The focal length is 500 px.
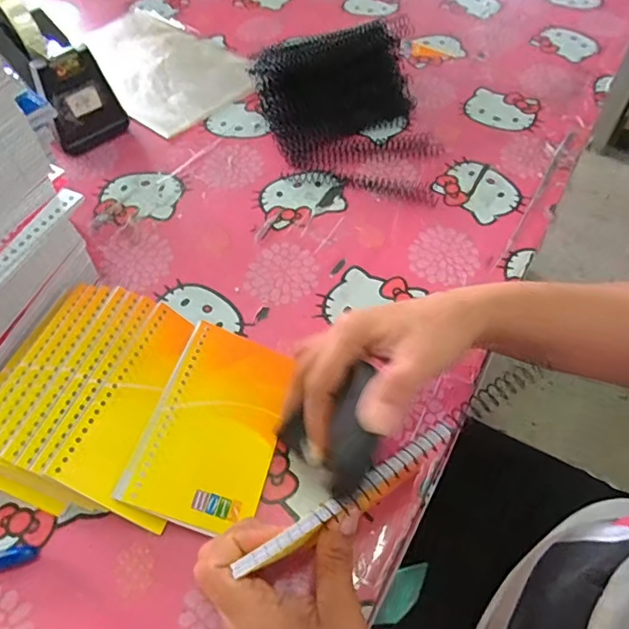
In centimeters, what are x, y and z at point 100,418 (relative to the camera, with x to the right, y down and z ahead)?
(-13.2, 6.4, 30.5)

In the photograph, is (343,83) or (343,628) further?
(343,83)

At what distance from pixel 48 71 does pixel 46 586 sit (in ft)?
1.421

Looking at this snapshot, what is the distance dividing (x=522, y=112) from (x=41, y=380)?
1.793 feet

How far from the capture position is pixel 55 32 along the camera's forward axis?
51.0cm

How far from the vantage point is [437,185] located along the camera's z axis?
49.3 cm

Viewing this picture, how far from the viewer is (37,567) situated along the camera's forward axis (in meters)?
0.301

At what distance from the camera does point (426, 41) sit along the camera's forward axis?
0.649 m

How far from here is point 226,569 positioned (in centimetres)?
23.4

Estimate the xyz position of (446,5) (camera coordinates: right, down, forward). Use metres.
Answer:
(0.191, -0.446, 0.715)

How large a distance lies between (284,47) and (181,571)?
484 mm

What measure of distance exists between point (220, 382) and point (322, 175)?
0.827ft

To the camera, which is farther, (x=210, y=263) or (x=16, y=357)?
(x=210, y=263)

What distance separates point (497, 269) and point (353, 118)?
23.6cm

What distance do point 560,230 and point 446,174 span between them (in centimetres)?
129.2

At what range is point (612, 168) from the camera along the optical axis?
1.757 metres

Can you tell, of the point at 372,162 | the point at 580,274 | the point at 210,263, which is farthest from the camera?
the point at 580,274

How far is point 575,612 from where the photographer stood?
0.296 meters

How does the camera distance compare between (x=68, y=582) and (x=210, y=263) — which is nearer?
(x=68, y=582)

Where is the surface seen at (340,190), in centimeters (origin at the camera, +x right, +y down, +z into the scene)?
(2.5, -12.2, 48.9)

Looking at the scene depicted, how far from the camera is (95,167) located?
513 millimetres

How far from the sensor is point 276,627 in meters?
0.228

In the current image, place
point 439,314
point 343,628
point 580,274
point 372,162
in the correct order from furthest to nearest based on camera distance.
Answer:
point 580,274 > point 372,162 > point 439,314 > point 343,628
